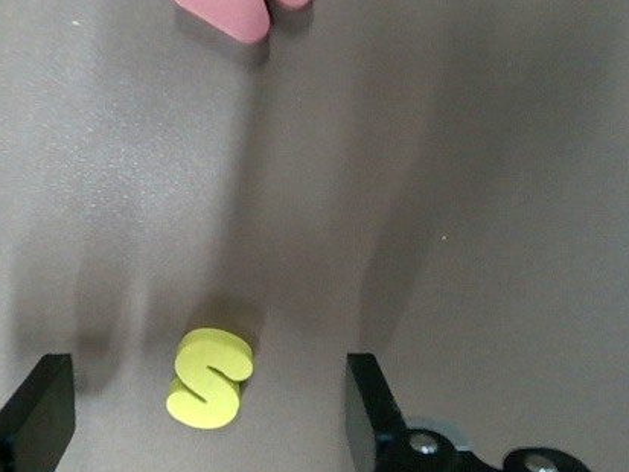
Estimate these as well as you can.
[INFO] Euclidean distance to the yellow letter from fingertips (cm): 1.3
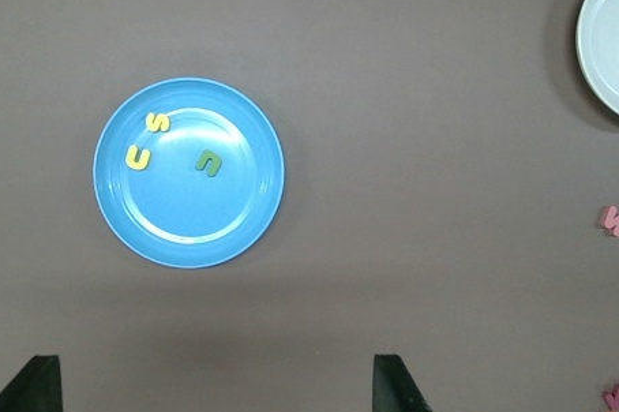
[INFO] Euclidean distance to the blue plate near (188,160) from fingertips (cm): 41.1
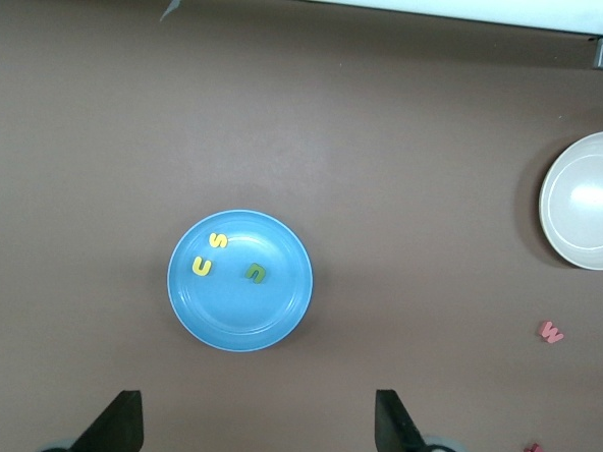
[INFO] Euclidean distance to the blue plate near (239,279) from fingertips (cm): 39.8
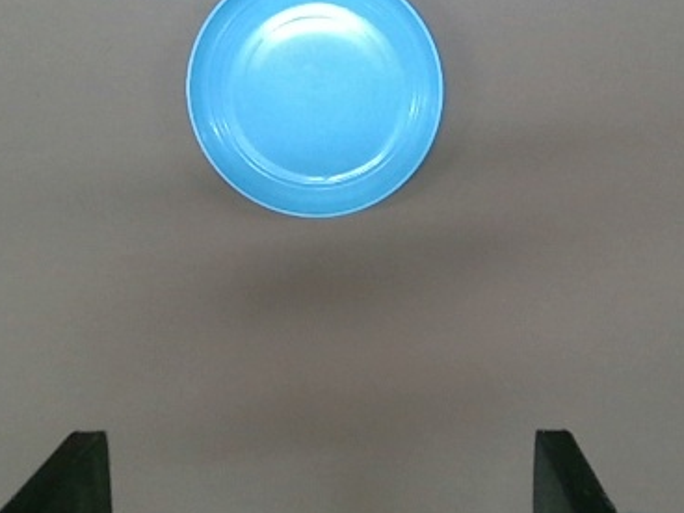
[INFO] Euclidean distance to the blue plate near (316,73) from fingertips (cm): 43.2
